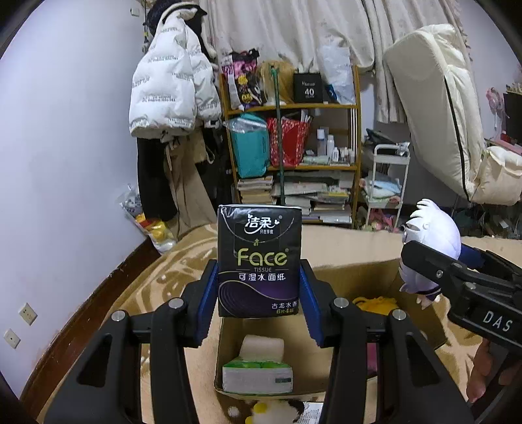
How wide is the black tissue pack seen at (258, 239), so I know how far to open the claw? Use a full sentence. The black tissue pack seen at (258, 239) has a width of 4.4 centimeters.
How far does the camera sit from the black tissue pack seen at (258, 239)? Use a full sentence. The distance from the camera to the black tissue pack seen at (258, 239) is 10.4 centimeters.
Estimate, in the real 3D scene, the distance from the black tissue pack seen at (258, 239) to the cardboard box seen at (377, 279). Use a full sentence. The actual distance between the black tissue pack seen at (258, 239) and the cardboard box seen at (377, 279) is close to 23.2 centimeters.
